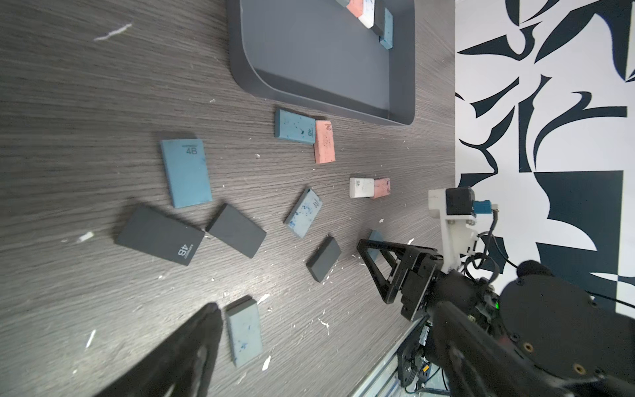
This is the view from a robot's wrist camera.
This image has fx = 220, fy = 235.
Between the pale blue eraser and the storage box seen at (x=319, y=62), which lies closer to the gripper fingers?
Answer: The pale blue eraser, it's closer.
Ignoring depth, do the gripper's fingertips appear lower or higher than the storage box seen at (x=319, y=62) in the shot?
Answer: The gripper's fingertips are lower in the shot.
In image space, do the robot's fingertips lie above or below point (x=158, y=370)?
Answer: In the shot, the robot's fingertips are above point (x=158, y=370).
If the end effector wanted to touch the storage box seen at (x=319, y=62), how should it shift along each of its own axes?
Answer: Shift 0.4 cm to the left, 9.7 cm up and 22.4 cm forward.
